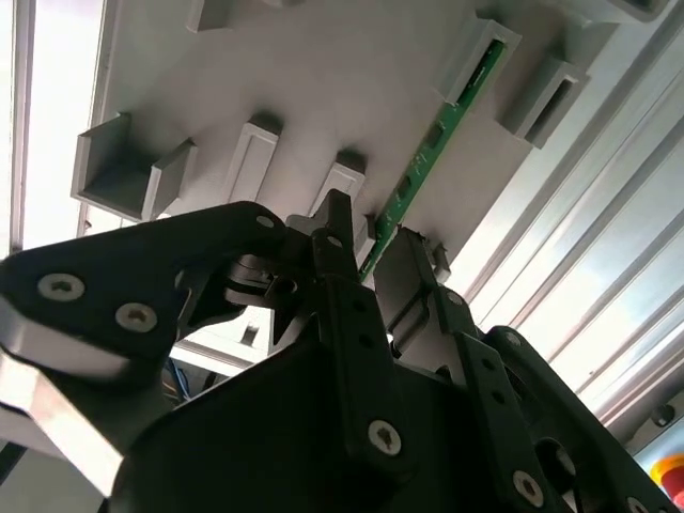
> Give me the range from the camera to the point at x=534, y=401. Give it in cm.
Depth: 10.5 centimetres.
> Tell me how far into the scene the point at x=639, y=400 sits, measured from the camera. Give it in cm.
The camera is 31.3 centimetres from the point at x=639, y=400.
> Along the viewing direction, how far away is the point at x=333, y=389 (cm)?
Its depth is about 7.3 centimetres.
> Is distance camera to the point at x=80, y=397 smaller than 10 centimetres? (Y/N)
Y
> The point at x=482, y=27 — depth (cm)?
It's 17.4 centimetres away.
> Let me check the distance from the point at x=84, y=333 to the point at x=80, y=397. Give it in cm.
Roughly 1.0 centimetres.
